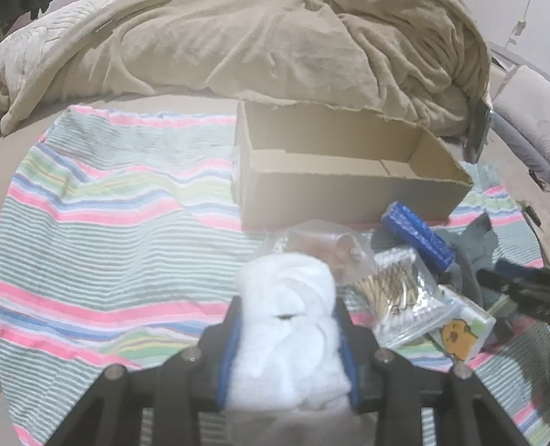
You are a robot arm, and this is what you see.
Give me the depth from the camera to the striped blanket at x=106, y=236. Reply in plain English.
From the viewpoint of this photo, the striped blanket at x=106, y=236 is 0.207 m away.
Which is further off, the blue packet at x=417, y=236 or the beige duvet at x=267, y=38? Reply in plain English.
Of the blue packet at x=417, y=236 and the beige duvet at x=267, y=38, the camera is farther from the beige duvet.
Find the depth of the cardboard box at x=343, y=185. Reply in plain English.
From where the picture was taken, the cardboard box at x=343, y=185 is about 0.203 m away.
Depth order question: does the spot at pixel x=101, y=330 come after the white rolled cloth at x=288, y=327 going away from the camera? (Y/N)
Y
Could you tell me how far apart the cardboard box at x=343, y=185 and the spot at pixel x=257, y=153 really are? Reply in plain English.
A straight line from the cardboard box at x=343, y=185 to the spot at pixel x=257, y=153 would be 0.126 m long.
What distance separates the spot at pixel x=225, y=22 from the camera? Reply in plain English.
From the lens, the spot at pixel x=225, y=22 is about 0.387 m away.
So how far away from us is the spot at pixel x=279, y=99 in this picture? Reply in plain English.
The depth of the spot at pixel x=279, y=99 is 0.467 m.
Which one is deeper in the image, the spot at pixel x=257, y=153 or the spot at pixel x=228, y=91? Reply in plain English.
Seen from the camera, of the spot at pixel x=228, y=91 and the spot at pixel x=257, y=153 the further one is the spot at pixel x=228, y=91.
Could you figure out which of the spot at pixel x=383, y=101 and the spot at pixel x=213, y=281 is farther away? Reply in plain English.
Of the two, the spot at pixel x=383, y=101 and the spot at pixel x=213, y=281, the farther is the spot at pixel x=383, y=101.
